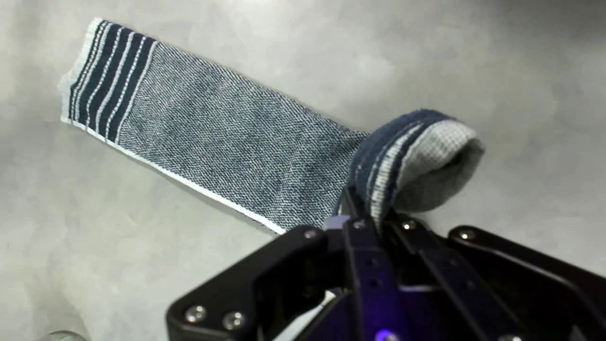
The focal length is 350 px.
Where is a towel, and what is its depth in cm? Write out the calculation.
Pixel: (246, 142)
Edge pixels: (243, 214), (277, 92)
Apparent span = √((277 − 243)² + (214 − 92)²) = 127 px
True span ≈ 15.2 cm
Distance from the camera = focal length × true span / apparent span = 350 × 15.2 / 127 = 41.9 cm
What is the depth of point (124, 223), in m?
0.47
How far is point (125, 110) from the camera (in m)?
0.47
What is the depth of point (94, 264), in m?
0.47
